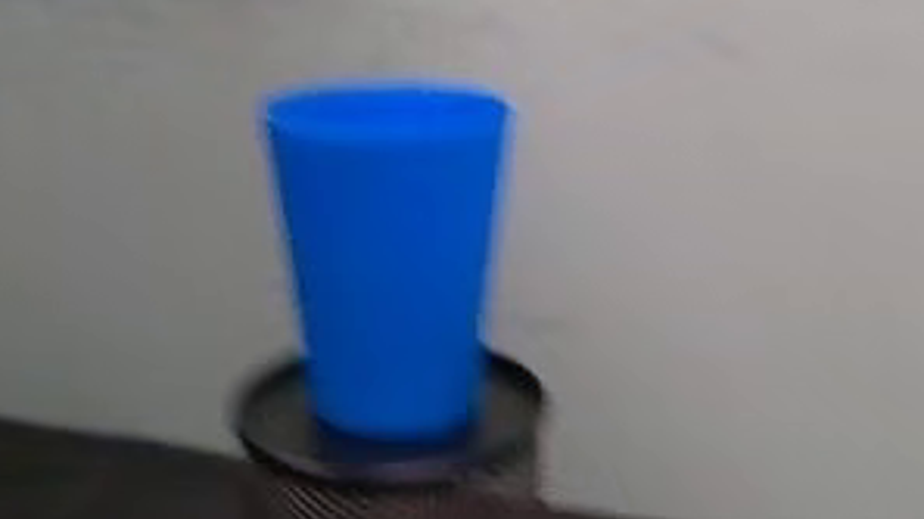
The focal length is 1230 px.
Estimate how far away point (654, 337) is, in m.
0.770
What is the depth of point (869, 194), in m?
0.712
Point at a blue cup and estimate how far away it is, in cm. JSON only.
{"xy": [390, 169], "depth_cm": 28.1}
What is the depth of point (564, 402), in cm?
80.0
